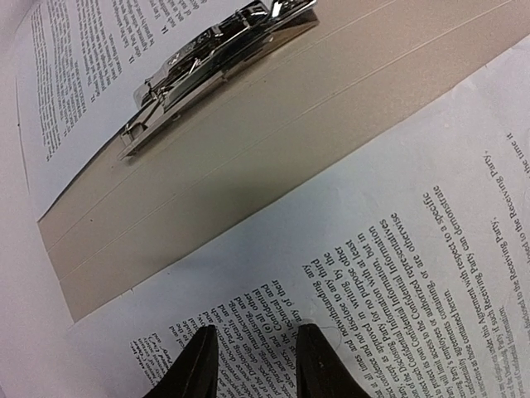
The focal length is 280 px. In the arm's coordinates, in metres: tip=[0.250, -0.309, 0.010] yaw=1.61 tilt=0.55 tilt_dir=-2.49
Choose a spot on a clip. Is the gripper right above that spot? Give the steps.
Clip: at (257, 31)
Where the gripper would land: (260, 333)
Offset right in the picture ≈ 0.000 m
Offset up in the picture ≈ 0.113 m
Picture right, in the arm's axes = (cos(yaw), sin(yaw)) = (cos(1.61), sin(1.61)) = (-0.039, 0.999)
Picture up, in the arm's axes = (-sin(yaw), cos(yaw)) = (-0.999, -0.039)
Move = offset right * picture right + offset up * picture up = 0.000 * (-0.039, 0.999) + 0.113 * (-0.999, -0.039) = (-0.113, -0.004) m
Goal = tip + move = (0.250, -0.309) + (-0.113, -0.004) = (0.137, -0.313) m
Length of the move = sqrt((-0.113)^2 + (-0.004)^2) = 0.113 m
Lined up (within 0.02 m)? 0.113 >= 0.02, so no
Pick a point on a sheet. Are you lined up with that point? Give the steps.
Sheet: at (398, 250)
Where the gripper would land: (260, 333)
Offset right in the picture ≈ 0.047 m
Offset up in the picture ≈ 0.034 m
Picture right, in the arm's axes = (cos(yaw), sin(yaw)) = (cos(1.61), sin(1.61)) = (-0.039, 0.999)
Picture up, in the arm's axes = (-sin(yaw), cos(yaw)) = (-0.999, -0.039)
Move = offset right * picture right + offset up * picture up = 0.047 * (-0.039, 0.999) + 0.034 * (-0.999, -0.039) = (-0.036, 0.046) m
Goal = tip + move = (0.250, -0.309) + (-0.036, 0.046) = (0.214, -0.263) m
Length of the move = sqrt((-0.036)^2 + 0.046^2) = 0.058 m
Lined up (within 0.02 m)? 0.058 >= 0.02, so no
